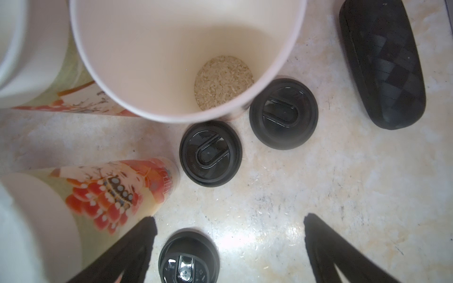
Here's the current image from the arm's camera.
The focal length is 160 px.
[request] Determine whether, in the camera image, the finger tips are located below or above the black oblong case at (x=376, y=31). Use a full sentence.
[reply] In the camera image, the finger tips are below the black oblong case at (x=376, y=31).
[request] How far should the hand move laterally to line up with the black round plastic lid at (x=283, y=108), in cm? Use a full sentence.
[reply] To line the gripper up with the black round plastic lid at (x=283, y=108), it needs to move 7.0 centimetres right.
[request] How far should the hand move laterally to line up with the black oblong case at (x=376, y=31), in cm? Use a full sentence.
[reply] To line the gripper up with the black oblong case at (x=376, y=31), it needs to move 16.4 centimetres right.
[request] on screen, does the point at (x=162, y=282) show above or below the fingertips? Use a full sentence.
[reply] In the picture, the point at (x=162, y=282) is below the fingertips.
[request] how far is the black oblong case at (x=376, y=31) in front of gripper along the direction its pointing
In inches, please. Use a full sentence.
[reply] To be level with the black oblong case at (x=376, y=31), the gripper must still advance 5.8 inches.
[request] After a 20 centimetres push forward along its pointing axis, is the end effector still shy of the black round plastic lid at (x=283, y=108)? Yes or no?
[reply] No
